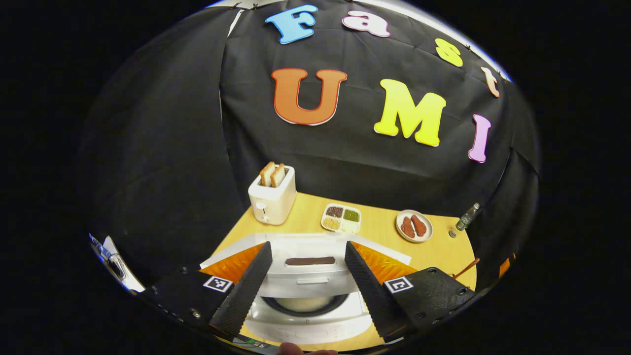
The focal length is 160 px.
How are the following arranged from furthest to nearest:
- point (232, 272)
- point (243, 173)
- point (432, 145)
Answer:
1. point (243, 173)
2. point (432, 145)
3. point (232, 272)

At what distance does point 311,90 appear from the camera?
1.821 ft

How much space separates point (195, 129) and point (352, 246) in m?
0.720

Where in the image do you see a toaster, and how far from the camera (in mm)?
[272,196], 441 mm

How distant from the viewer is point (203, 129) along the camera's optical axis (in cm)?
52.6

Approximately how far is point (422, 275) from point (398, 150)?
26.98 inches

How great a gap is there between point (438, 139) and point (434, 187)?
289mm

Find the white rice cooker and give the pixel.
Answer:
[308,315]

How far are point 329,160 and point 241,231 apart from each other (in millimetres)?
491

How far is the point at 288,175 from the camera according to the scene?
0.540 metres

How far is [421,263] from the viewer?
0.382 m

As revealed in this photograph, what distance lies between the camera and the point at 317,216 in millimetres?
587

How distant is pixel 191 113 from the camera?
439 mm

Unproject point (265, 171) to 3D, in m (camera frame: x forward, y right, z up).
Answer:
(0.486, -0.158, 0.032)

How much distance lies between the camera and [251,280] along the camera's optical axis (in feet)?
0.272

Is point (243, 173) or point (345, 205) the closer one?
point (345, 205)

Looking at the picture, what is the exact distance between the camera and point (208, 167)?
61.8cm

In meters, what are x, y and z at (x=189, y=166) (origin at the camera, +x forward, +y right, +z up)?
(0.517, -0.541, 0.067)

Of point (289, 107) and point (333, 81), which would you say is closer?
point (333, 81)
